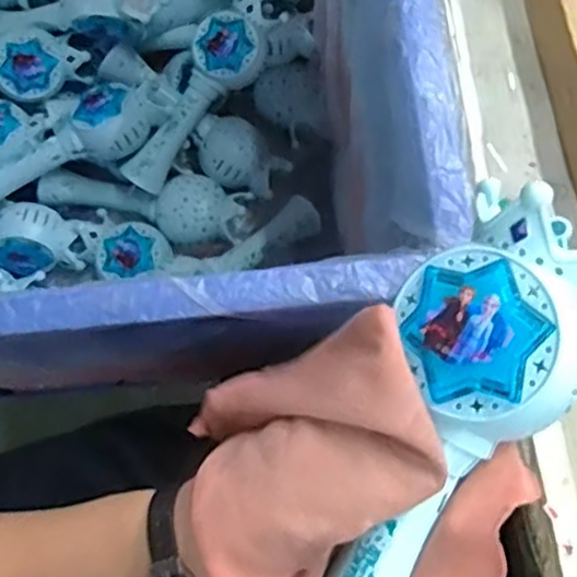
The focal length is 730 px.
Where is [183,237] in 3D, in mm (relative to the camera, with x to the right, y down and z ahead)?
(-112, -55, 773)

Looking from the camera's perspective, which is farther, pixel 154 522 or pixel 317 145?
pixel 317 145

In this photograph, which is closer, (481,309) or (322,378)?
(481,309)

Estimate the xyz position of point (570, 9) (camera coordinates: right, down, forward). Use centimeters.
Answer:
(15.8, -15.6, 39.0)

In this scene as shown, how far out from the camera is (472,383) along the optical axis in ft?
0.945

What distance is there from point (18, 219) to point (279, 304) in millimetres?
464

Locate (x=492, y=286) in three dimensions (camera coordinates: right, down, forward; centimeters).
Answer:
(7.9, -0.1, 28.4)

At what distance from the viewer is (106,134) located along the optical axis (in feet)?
2.336

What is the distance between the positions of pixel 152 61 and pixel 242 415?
60.5 centimetres

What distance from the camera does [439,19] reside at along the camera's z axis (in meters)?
0.424

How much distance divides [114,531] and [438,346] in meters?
0.162

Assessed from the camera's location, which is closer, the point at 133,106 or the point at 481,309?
the point at 481,309

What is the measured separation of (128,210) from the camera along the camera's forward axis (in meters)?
0.795

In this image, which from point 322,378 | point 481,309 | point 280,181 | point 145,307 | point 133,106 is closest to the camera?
point 481,309

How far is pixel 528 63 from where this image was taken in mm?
444

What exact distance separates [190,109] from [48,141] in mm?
149

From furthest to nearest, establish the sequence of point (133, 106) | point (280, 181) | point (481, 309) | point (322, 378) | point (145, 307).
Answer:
1. point (280, 181)
2. point (133, 106)
3. point (145, 307)
4. point (322, 378)
5. point (481, 309)

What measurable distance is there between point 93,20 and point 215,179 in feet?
0.678

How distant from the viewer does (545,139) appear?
1.416ft

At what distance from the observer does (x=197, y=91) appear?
2.406 feet

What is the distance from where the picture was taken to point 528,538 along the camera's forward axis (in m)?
0.392

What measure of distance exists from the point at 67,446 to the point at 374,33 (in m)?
0.366

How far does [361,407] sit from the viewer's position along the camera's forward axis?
0.956ft
